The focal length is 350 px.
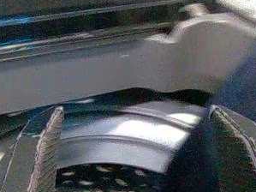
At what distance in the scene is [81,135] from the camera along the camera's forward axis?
1.615 ft

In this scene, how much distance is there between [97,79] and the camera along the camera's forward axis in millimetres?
363

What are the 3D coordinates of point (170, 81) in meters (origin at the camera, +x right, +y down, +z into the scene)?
(0.047, -0.017, 0.395)

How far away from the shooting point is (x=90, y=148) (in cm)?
50.7

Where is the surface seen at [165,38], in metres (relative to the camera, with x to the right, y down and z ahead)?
(0.038, -0.060, 0.364)

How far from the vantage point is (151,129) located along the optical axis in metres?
0.49

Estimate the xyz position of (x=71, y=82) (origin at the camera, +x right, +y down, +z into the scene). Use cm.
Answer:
(-5.8, -1.4, 35.3)

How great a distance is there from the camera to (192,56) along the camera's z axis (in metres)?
0.38

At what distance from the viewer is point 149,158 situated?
1.706 feet

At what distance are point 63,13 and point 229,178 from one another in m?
0.28

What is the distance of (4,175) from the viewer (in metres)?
0.08

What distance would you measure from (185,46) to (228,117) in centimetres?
27.5

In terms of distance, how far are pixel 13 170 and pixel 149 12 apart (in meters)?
0.31

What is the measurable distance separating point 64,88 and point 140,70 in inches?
3.26

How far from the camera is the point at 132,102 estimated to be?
0.47 meters

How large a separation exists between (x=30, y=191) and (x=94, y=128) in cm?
42.2

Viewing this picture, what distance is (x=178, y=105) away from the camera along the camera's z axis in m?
0.47

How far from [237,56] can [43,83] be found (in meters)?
0.20
